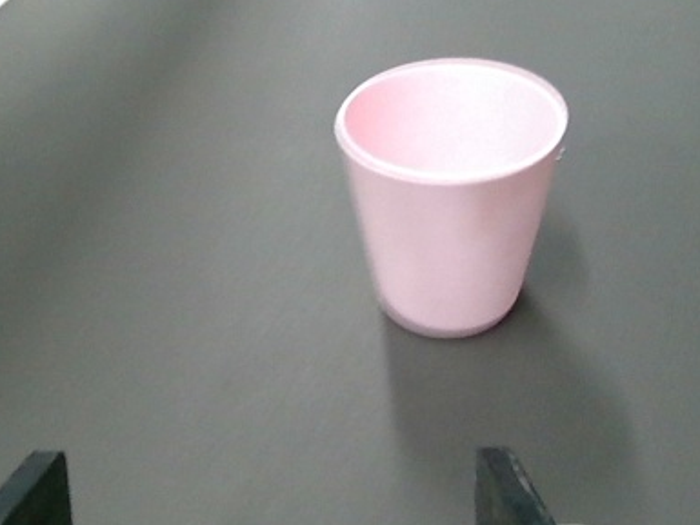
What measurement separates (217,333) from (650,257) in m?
0.179

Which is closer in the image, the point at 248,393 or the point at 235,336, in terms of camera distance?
the point at 248,393

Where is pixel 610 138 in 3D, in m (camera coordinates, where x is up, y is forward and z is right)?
(0.062, 0.356, 0.130)

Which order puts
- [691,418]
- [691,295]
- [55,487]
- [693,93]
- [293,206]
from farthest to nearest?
[693,93]
[293,206]
[691,295]
[691,418]
[55,487]

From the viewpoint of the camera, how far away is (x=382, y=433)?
0.793 ft

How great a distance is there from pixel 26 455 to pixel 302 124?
0.225 metres

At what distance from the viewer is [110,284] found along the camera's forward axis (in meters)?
0.307

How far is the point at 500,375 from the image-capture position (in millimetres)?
256

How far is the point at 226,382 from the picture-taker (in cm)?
26.3

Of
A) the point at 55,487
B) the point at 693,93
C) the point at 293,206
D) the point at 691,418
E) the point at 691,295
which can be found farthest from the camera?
the point at 693,93

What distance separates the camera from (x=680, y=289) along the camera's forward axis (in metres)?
0.278

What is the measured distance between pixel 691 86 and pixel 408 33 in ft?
0.583

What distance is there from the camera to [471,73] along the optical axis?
0.260 meters

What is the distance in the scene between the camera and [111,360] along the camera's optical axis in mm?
275

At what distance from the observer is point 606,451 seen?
0.229 meters

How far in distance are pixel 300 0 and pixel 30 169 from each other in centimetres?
25.0

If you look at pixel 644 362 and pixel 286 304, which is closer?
pixel 644 362

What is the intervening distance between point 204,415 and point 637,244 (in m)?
0.189

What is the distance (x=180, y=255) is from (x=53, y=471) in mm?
183

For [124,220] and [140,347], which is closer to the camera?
[140,347]

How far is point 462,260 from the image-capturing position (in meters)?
0.236

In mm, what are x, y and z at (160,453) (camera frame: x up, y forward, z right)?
(-65, 242, -65)

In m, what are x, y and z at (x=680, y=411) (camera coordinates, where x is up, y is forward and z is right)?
(-0.049, 0.238, 0.109)
